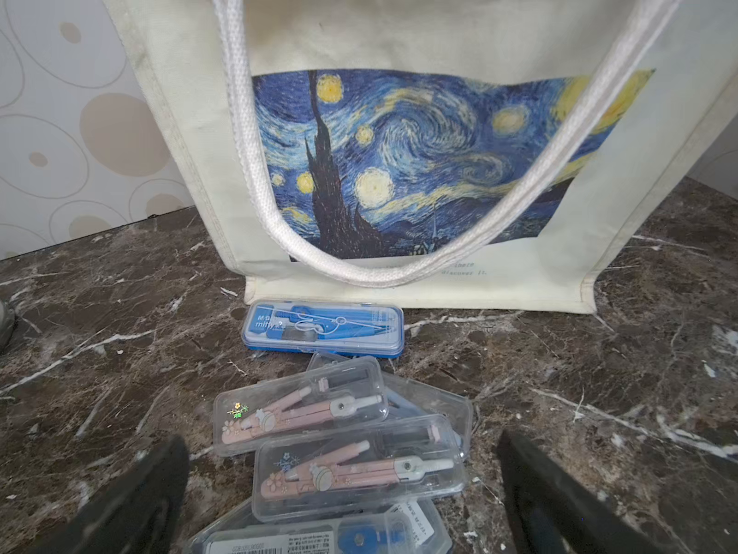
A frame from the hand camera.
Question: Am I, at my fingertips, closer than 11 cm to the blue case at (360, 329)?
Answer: No

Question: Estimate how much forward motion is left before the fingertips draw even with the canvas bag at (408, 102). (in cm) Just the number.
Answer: 16.4

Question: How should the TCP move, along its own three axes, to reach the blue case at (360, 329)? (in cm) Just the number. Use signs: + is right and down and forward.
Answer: [1.7, 8.8, 18.0]

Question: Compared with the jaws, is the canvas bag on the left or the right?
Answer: right

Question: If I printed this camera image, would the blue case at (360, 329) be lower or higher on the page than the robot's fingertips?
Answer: Higher

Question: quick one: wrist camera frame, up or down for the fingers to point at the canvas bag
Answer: up

